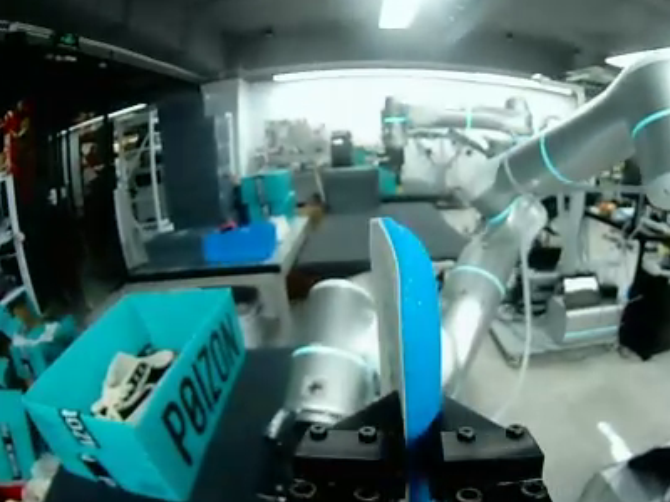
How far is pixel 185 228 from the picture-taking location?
195.6 centimetres

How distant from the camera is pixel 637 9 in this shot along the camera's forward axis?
204.6cm

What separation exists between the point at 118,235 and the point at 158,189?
809 mm

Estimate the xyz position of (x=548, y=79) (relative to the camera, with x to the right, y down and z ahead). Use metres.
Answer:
(3.103, -2.747, 4.262)

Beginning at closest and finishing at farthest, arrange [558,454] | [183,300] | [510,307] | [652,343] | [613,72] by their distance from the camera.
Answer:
[183,300]
[558,454]
[652,343]
[510,307]
[613,72]

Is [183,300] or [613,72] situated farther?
[613,72]

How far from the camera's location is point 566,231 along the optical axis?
180.3 cm

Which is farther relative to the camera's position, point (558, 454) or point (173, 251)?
point (173, 251)

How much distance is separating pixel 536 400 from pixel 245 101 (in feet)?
17.88

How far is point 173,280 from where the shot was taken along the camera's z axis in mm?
1576

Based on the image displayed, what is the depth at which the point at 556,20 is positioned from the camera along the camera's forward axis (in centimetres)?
312.7

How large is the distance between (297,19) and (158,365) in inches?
194.85

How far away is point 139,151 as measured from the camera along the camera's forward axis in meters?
4.34

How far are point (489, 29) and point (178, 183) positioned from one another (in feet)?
15.04

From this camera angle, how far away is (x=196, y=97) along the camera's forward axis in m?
1.74

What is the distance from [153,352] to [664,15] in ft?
16.00

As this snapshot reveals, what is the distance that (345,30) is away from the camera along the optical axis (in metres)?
4.55

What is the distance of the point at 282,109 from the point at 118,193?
2704 mm

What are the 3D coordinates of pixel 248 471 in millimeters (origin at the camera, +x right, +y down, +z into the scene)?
(-145, 316, 442)

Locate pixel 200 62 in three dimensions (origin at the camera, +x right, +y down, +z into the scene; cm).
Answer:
(-214.8, -275.2, 448.2)

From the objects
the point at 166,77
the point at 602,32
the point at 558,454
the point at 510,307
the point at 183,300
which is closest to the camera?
the point at 183,300

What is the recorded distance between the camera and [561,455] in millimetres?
1037

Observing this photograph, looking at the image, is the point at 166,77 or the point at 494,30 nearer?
the point at 494,30
